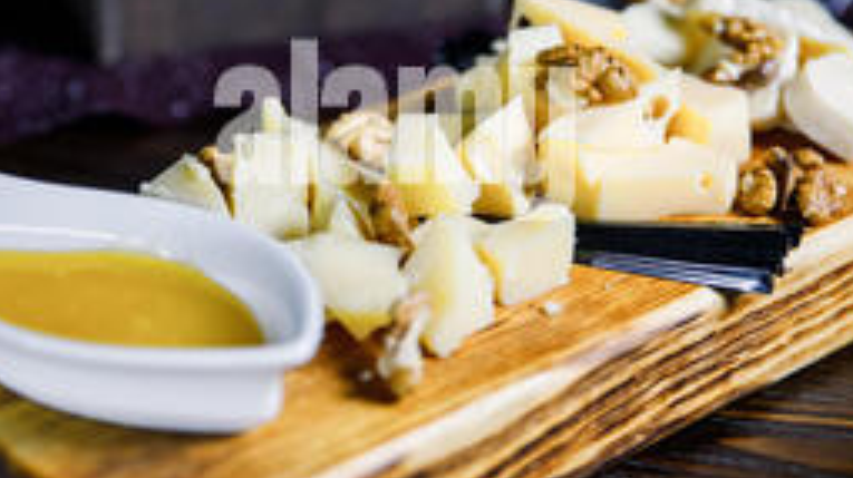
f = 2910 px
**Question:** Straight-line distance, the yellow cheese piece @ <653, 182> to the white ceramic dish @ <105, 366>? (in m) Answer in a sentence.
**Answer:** Taking depth into account, the yellow cheese piece @ <653, 182> and the white ceramic dish @ <105, 366> are 0.167 metres apart.

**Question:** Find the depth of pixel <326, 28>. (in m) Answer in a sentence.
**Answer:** Relative to the camera, pixel <326, 28> sits at a depth of 0.930 metres.

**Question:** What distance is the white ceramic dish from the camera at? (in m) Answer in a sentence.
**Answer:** In this image, the depth of the white ceramic dish is roughly 0.658 metres.

